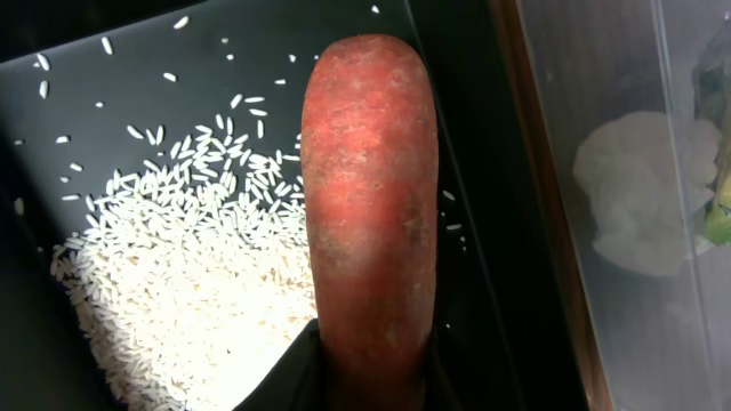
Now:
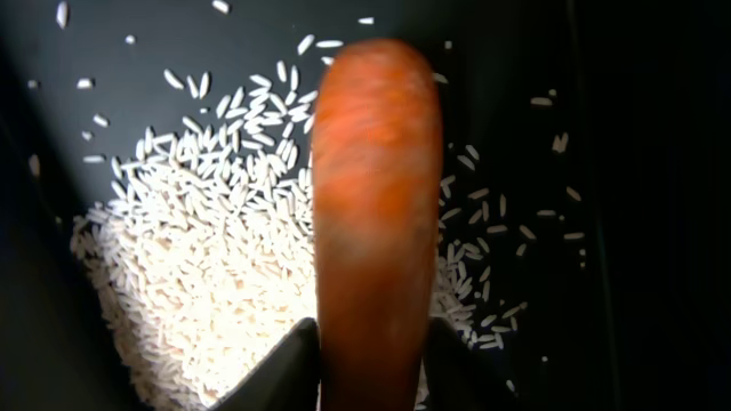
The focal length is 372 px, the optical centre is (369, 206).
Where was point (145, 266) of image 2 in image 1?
[117, 280]
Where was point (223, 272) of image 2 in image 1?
[182, 279]
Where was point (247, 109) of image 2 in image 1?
[194, 150]
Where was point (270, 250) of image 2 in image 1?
[220, 258]
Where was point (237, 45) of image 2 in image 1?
[183, 104]
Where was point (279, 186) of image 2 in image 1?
[224, 207]
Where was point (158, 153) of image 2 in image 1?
[124, 189]
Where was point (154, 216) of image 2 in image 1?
[123, 239]
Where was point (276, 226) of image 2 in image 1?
[224, 238]
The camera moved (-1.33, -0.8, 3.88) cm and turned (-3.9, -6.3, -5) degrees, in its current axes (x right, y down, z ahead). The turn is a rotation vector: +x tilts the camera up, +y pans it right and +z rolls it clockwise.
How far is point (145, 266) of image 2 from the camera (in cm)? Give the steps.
In image 1: (117, 280)
Lens distortion: small
Corrected for the turn = (117, 280) rotated by (3.9, 6.3, 5) degrees = (171, 231)
Parallax in y = 231 − 266 = -35 px
Pixels from centre = 231 − 206 = 25 px
Depth = (focal length × move down − pixels from centre × move ahead) / parallax = (372 × (-0.8) − 25 × 3.88) / (-35) = (-297.6 − 97) / (-35) = -394.6 / (-35) = 11.3 cm
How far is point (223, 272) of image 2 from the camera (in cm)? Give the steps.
In image 1: (182, 279)
Lens distortion: small
Corrected for the turn = (182, 279) rotated by (3.9, 6.3, 5) degrees = (228, 236)
Parallax in y = 236 − 272 = -36 px
Pixels from centre = 236 − 206 = 30 px
Depth = (focal length × move down − pixels from centre × move ahead) / parallax = (372 × (-0.8) − 30 × 3.88) / (-36) = (-297.6 − 116.4) / (-36) = -414 / (-36) = 11.5 cm
